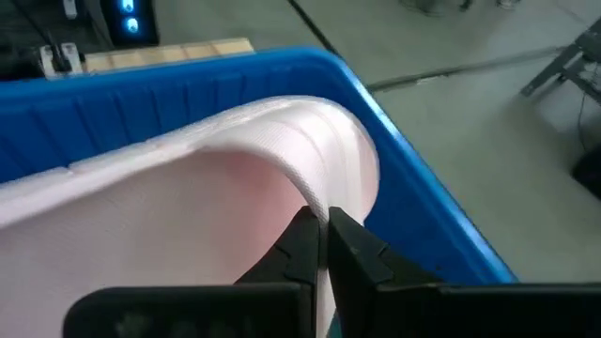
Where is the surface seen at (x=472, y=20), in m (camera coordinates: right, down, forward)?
(1.768, -1.498, 3.067)

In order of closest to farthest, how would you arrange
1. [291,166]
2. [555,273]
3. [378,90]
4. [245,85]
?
[291,166], [245,85], [555,273], [378,90]

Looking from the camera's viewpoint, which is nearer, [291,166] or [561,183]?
[291,166]

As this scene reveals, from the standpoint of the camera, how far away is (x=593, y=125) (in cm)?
243.9

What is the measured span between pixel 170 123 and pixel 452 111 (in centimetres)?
224.6

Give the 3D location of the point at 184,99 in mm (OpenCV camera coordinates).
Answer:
(-123, -74, 330)

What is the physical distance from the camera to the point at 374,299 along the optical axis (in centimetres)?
6.1

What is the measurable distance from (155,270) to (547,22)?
465.5 centimetres

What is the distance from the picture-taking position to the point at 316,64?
0.364 m

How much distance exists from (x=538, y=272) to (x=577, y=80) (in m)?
1.697

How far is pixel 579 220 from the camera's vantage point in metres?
1.870

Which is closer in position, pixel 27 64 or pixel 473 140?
pixel 27 64

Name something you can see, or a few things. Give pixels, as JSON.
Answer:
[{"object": "held pink slide", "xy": [188, 178]}]

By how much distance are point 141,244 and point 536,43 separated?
4048 mm

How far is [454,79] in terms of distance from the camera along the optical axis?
239.7 centimetres

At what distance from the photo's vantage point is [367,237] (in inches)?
3.17

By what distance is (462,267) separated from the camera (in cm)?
27.2

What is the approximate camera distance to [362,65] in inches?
88.05
